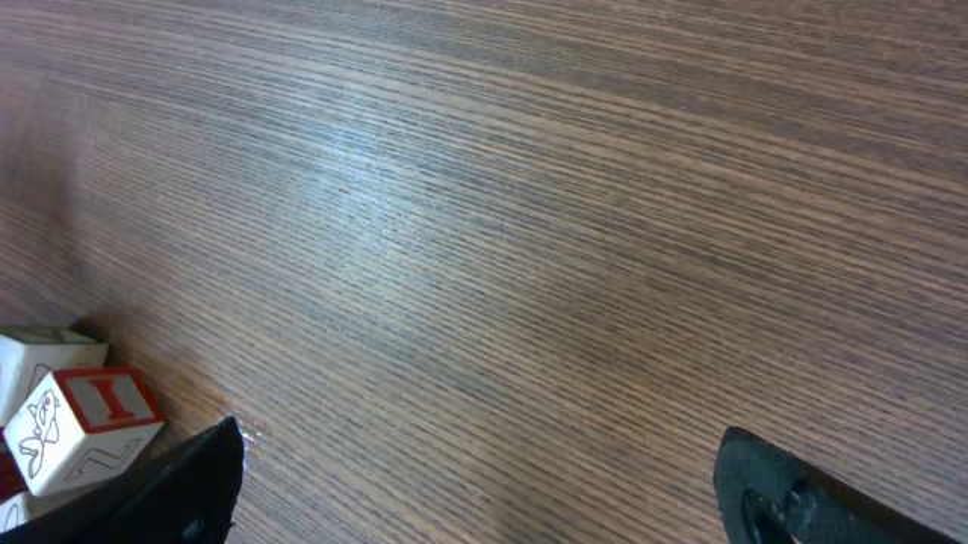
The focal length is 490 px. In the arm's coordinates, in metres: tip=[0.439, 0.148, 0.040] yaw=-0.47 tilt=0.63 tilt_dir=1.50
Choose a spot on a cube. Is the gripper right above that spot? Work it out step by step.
Cube: at (88, 420)
Where the gripper would land: (527, 415)
Gap right in the image ≈ -0.143 m
Gap up in the image ≈ -0.006 m
Image right, in the arm's axes = (cos(yaw), sin(yaw)) = (cos(-0.47), sin(-0.47)) = (0.892, -0.453)
Image up, in the arm's axes = (-sin(yaw), cos(yaw)) = (0.453, 0.892)
Move = gap right × image right + gap up × image up = -0.143 × (0.892, -0.453) + (-0.006) × (0.453, 0.892) = (-0.130, 0.059) m
New position = tip + move = (0.439, 0.148) + (-0.130, 0.059) = (0.309, 0.207) m
Distance to move = √((-0.130)² + 0.059²) = 0.143 m
Lined up (within 0.02 m)? 0.143 ≥ 0.02, so no
